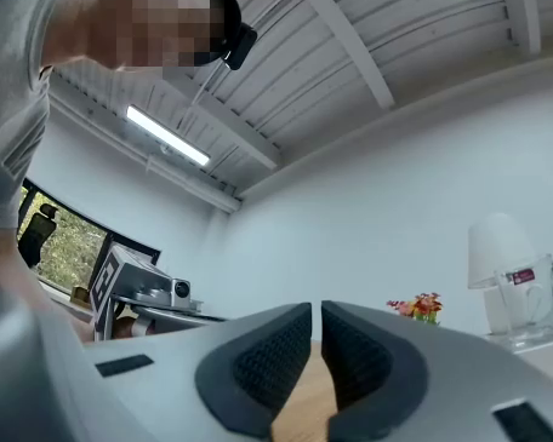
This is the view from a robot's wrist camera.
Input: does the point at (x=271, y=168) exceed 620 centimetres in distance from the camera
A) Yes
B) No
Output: B
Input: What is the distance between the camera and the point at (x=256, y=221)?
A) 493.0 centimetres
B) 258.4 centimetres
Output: B
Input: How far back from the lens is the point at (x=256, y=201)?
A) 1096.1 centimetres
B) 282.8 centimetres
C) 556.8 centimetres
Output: B
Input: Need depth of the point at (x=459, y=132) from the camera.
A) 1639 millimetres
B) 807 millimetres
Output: B
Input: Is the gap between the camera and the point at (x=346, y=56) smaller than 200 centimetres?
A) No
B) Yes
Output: B
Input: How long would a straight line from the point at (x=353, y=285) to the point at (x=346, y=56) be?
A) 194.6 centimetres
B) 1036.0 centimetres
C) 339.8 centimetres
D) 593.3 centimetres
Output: A
